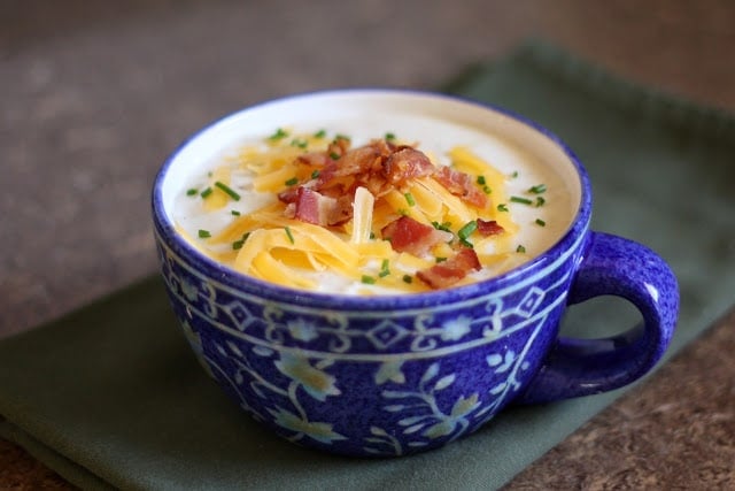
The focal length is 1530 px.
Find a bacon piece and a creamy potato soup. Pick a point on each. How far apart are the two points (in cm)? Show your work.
Bacon piece: pixel (354, 170), depth ≈ 43.3 cm
Creamy potato soup: pixel (373, 208), depth ≈ 42.1 cm
Difference across the image ≈ 1.2 cm
Depth difference = 43.3 - 42.1 = 1.2 cm
Total distance = √(difference across the image² + depth difference²) = √(1.2² + 1.2²) = 1.7 cm
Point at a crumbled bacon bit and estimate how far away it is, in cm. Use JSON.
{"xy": [450, 269], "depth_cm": 39.9}
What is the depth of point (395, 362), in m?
0.391
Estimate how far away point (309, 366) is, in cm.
39.5
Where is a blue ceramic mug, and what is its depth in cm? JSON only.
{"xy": [419, 334], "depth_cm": 38.6}
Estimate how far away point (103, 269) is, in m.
0.533
